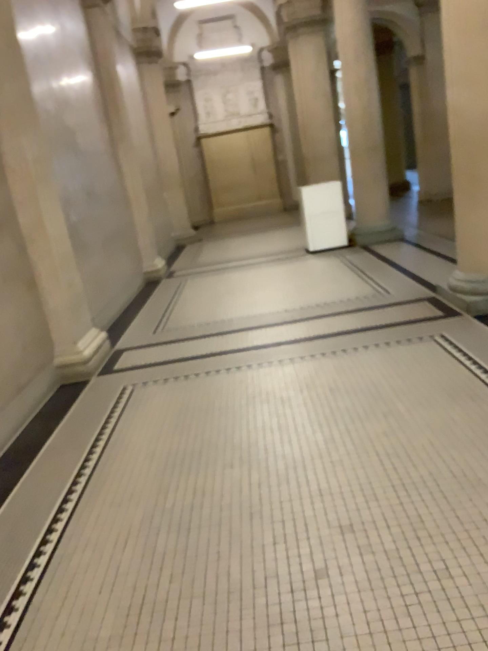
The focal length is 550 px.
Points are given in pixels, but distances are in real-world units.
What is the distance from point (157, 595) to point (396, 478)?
1.11m

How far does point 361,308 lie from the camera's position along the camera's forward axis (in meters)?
4.96

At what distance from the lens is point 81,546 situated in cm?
233

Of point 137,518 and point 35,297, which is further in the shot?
point 35,297

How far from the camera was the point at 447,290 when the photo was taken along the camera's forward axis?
488 cm

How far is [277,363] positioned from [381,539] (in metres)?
2.09

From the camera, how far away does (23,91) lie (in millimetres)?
4188

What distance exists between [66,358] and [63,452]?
1399 mm

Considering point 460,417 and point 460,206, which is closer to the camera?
point 460,417

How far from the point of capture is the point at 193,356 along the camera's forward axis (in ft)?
14.8

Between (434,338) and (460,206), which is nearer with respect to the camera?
(434,338)

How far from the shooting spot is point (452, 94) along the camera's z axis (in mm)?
4191

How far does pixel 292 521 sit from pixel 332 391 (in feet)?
4.19

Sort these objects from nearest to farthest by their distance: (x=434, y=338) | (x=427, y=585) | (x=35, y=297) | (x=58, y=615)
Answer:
(x=427, y=585) → (x=58, y=615) → (x=434, y=338) → (x=35, y=297)

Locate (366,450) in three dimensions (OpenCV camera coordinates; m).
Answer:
(0.59, 0.61, 2.67)

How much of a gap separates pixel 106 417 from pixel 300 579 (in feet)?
6.73

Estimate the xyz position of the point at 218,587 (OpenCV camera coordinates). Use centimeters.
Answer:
(-9, 94, 196)

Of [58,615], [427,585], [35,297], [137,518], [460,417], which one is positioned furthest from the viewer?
[35,297]

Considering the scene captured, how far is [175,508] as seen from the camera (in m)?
2.48

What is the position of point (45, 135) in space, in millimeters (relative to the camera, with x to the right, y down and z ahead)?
(-1646, -1559, 4547)

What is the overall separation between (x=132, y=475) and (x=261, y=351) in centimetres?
179

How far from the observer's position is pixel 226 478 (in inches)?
104

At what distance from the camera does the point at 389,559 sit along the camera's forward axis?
195cm
